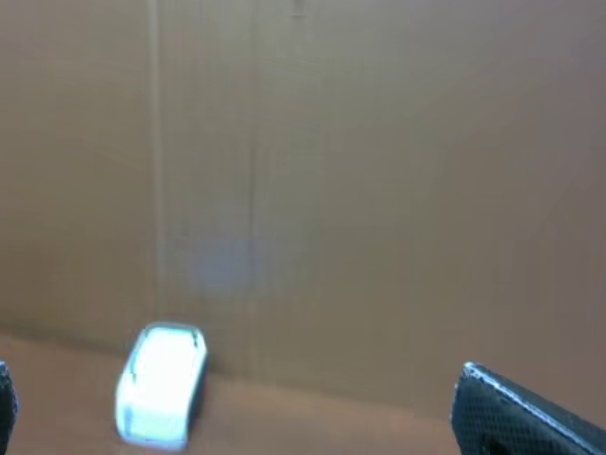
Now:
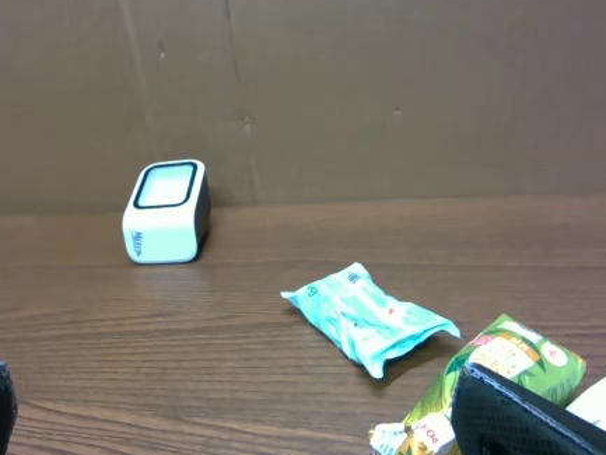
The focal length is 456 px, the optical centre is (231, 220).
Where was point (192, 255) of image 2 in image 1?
[181, 445]
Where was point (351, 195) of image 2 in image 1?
[344, 391]
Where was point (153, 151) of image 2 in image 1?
[157, 307]
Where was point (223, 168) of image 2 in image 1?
[221, 338]
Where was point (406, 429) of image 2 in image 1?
out of view
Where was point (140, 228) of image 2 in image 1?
[134, 408]
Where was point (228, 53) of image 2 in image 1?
[247, 241]
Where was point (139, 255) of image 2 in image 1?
[128, 435]
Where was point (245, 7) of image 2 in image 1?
[269, 207]
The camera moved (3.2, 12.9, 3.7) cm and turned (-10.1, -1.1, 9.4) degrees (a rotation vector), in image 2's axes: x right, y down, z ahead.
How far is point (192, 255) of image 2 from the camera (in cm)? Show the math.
Same point in image 1: (181, 445)
Lens distortion: small
With the camera's turn undone = (181, 445) rotated by (10.1, 1.1, -9.4) degrees = (221, 356)
Shift in y = 356 - 255 = 101 px
Pixels from centre = 356 - 220 = 136 px
Depth = (focal length * move down - pixels from centre * move ahead) / shift = (456 * 12.9 - 136 * 3.7) / 101 = (5882.4 - 503.2) / 101 = 5379.2 / 101 = 53.3 cm
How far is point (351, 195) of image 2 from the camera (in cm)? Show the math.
Same point in image 1: (344, 391)
Lens distortion: small
With the camera's turn undone = (344, 391) rotated by (10.1, 1.1, -9.4) degrees = (367, 285)
Shift in y = 285 - 195 = 90 px
Pixels from centre = 285 - 220 = 65 px
Depth = (focal length * move down - pixels from centre * move ahead) / shift = (456 * 12.9 - 65 * 3.7) / 90 = (5882.4 - 240.5) / 90 = 5641.9 / 90 = 62.7 cm
